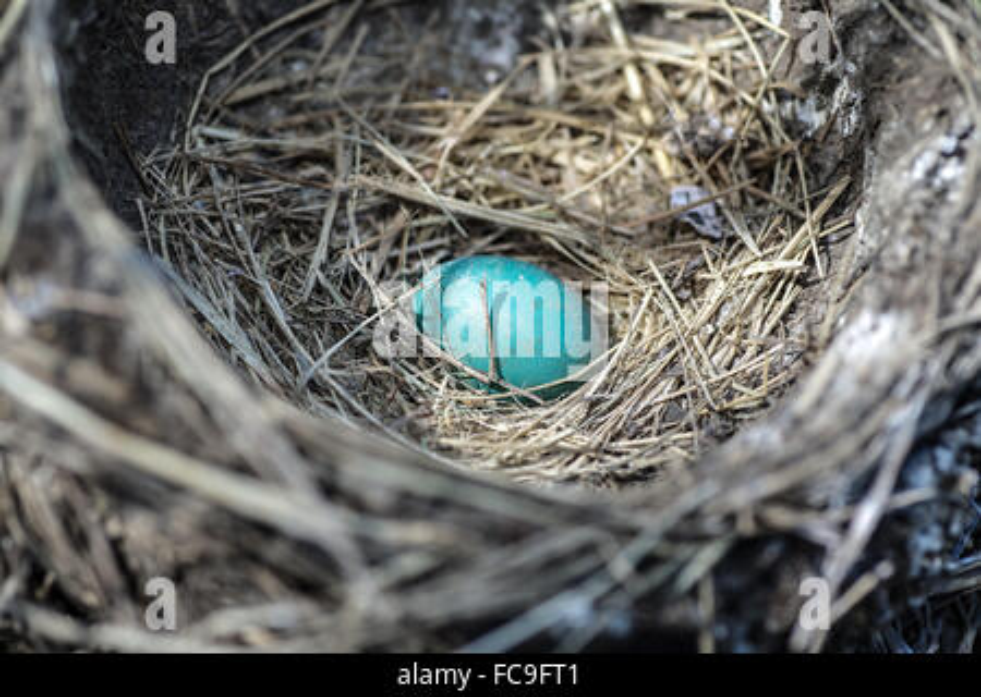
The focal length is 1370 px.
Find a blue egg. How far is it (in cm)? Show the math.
Pixel: (513, 323)
Opposite edges: (424, 286), (591, 358)
Apparent size = sqrt((591 - 424)**2 + (358 - 286)**2) = 182 px
Actual size ~ 2.8 cm
Depth = focal length * actual size / apparent size = 1370 * 2.8 / 182 = 21.1 cm
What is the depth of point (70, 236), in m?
0.16
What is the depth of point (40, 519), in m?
0.16
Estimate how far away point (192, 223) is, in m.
0.21
